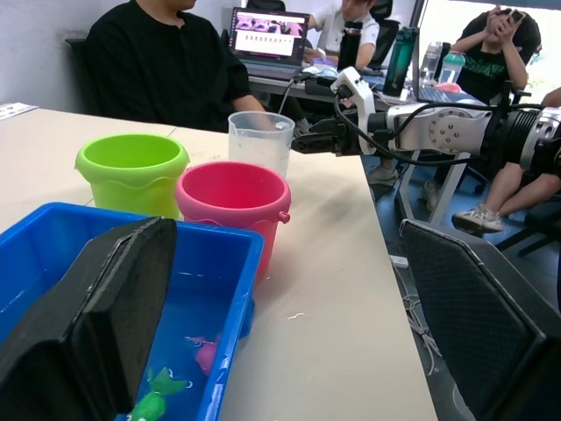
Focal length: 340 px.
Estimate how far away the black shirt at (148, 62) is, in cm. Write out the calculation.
Actual span ~ 46.9 cm
Edge pixels: (87, 54), (246, 75)
Apparent span = sqrt((246 - 87)**2 + (75 - 54)**2) = 160 px
Distance = focal length * actual span / apparent span = 340 * 46.9 / 160 = 99.7 cm
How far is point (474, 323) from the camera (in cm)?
6.7
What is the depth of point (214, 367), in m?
0.182
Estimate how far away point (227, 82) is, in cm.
112.0
